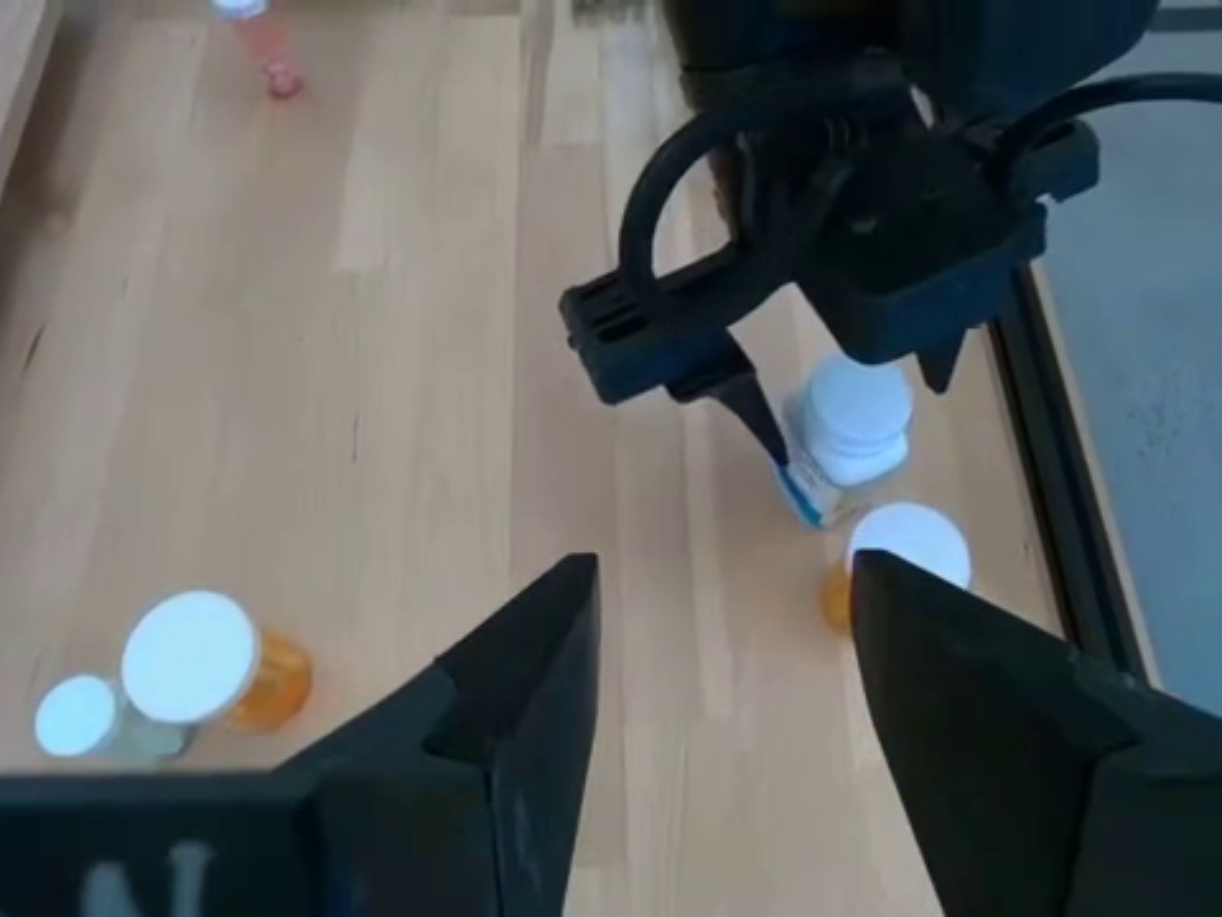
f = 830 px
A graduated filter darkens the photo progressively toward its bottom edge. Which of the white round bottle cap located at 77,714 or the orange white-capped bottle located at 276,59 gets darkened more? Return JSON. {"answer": "the white round bottle cap"}
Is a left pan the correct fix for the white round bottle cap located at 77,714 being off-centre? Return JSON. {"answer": "yes"}
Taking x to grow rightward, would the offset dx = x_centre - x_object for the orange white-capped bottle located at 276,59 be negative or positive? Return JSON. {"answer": "positive"}
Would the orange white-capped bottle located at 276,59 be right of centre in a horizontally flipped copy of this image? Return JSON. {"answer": "yes"}
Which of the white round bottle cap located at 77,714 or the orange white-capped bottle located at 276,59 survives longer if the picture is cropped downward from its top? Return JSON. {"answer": "the white round bottle cap"}
